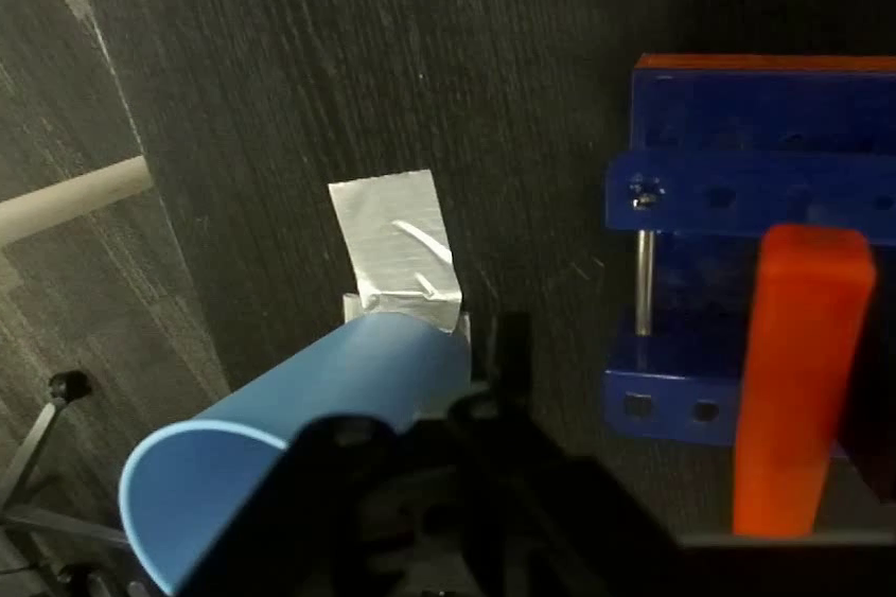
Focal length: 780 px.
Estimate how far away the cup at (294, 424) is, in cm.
28.6
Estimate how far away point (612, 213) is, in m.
0.230
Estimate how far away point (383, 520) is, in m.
0.111
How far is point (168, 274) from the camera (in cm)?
161.4
